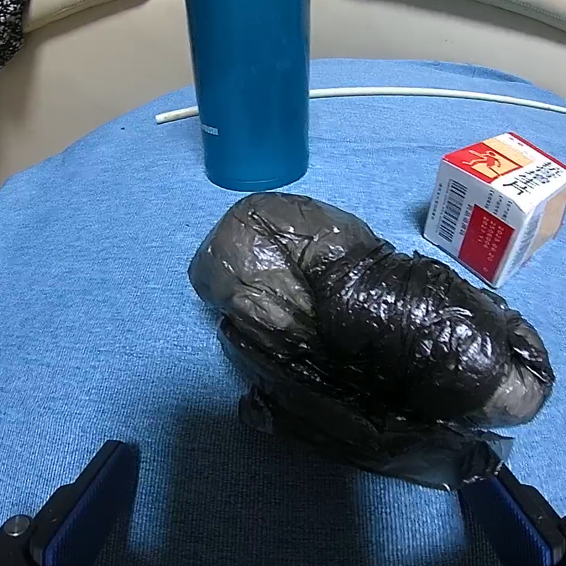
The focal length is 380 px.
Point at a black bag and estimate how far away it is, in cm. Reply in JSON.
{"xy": [372, 355], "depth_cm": 10.1}
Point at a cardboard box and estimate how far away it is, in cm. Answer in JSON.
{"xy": [503, 194], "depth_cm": 13.5}
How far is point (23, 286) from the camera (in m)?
0.174
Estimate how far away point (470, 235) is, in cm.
16.1
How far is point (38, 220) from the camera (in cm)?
21.2
